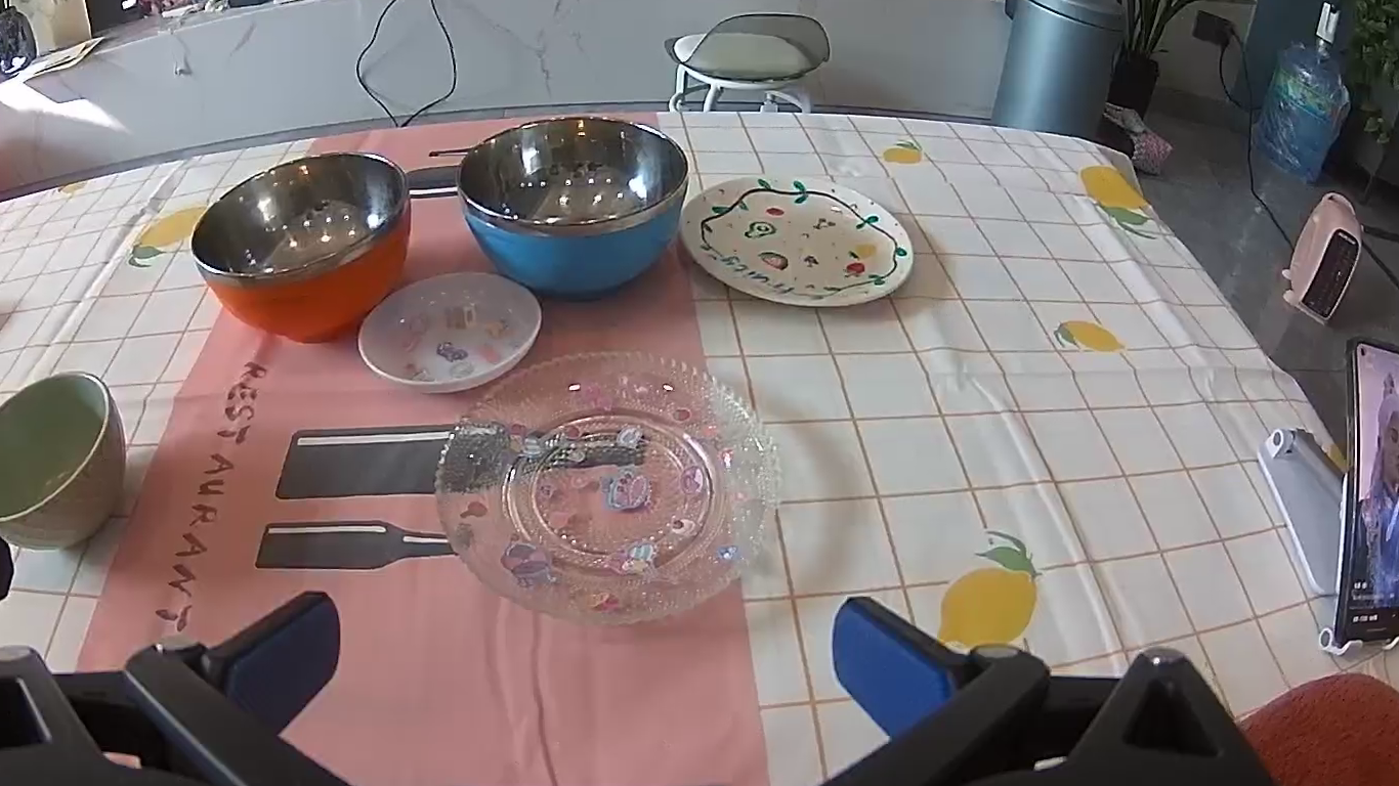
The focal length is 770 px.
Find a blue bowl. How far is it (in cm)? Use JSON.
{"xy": [524, 183], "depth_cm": 43.4}
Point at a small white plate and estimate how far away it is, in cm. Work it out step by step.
Pixel: (444, 336)
Endpoints: (359, 338), (539, 328)
Size in the image = √((539 − 359)² + (338 − 328)²) = 180 px
Actual size ≈ 9.6 cm
Depth = focal length × actual size / size in the image = 770 × 9.6 / 180 = 41.1 cm
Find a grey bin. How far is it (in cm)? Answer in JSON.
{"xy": [1070, 27], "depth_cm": 111.2}
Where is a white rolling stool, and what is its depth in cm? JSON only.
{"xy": [752, 54], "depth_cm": 119.4}
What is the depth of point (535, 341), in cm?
40.5
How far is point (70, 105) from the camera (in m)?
1.416
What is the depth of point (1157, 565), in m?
0.286
